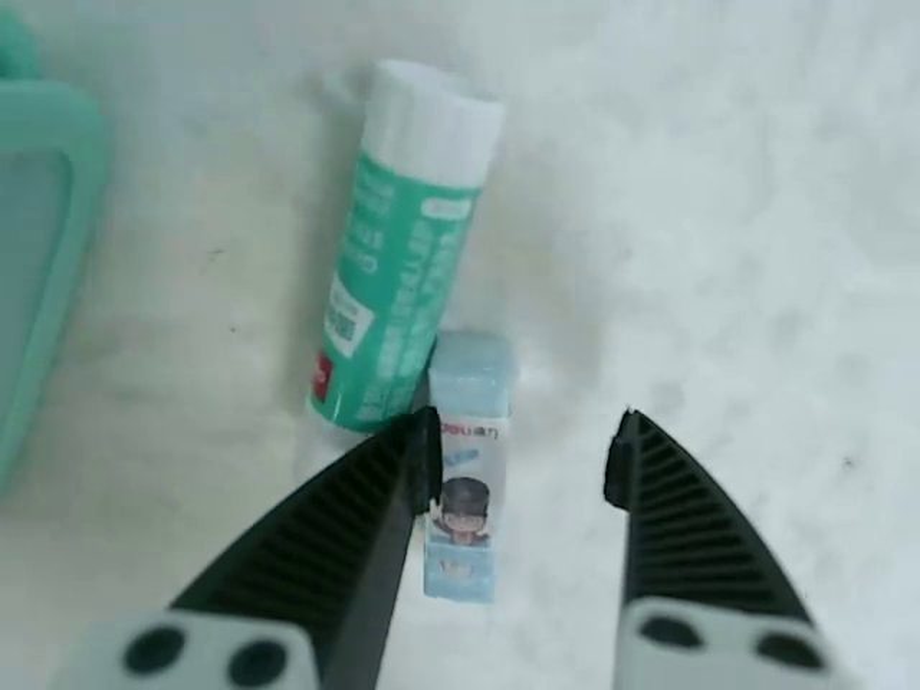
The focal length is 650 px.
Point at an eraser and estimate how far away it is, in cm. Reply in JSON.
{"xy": [463, 496], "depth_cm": 13.4}
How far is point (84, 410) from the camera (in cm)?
15.2
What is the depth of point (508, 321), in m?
0.14
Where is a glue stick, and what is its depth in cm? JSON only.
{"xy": [397, 309], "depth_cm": 11.9}
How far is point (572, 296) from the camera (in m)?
0.13
